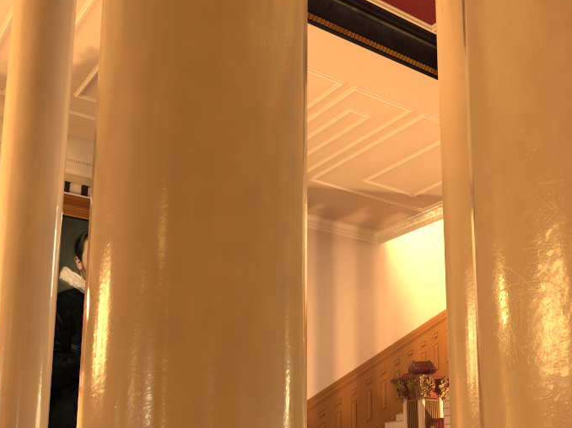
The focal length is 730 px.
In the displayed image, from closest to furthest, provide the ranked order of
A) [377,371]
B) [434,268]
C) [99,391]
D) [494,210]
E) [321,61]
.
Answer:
[494,210] → [99,391] → [321,61] → [377,371] → [434,268]

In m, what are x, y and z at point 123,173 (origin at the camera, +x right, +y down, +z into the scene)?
(-0.24, -0.06, 1.13)

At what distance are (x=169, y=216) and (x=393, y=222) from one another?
11.4 meters

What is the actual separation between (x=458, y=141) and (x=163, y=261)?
0.91m

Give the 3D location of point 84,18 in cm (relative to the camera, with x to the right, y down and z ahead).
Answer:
(-184, -175, 729)

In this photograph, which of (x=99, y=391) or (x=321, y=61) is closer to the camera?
(x=99, y=391)

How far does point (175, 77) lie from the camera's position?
1153mm

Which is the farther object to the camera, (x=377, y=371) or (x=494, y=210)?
(x=377, y=371)

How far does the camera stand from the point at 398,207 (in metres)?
11.7

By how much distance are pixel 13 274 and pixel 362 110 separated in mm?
5463

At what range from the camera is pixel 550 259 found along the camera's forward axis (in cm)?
43

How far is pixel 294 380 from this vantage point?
1083mm

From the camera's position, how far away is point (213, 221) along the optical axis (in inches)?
42.4

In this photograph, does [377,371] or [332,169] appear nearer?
[332,169]

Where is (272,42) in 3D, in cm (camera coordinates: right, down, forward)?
(-2, -27, 123)

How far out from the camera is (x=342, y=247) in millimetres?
12263

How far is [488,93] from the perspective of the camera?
0.53m

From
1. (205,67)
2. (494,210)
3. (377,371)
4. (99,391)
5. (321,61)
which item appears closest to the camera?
(494,210)

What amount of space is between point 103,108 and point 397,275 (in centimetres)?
1185

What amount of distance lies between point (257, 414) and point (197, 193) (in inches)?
13.0

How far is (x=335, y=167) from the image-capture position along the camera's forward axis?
1019 cm

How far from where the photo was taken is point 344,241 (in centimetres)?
1233

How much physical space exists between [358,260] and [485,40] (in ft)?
39.1
